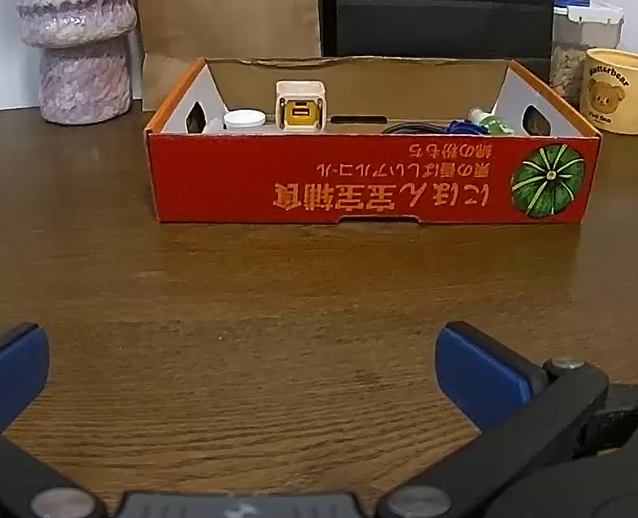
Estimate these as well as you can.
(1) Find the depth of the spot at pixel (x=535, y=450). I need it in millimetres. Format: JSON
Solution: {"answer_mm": 76}
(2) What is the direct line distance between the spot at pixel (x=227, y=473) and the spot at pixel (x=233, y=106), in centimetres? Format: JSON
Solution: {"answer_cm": 45.1}
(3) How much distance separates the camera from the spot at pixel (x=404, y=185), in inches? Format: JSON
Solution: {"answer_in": 16.6}
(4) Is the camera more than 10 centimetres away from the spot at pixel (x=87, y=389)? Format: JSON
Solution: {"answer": true}
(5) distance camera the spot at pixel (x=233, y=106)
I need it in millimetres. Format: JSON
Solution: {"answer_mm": 620}
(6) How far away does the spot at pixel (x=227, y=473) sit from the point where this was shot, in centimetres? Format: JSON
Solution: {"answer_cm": 25.1}
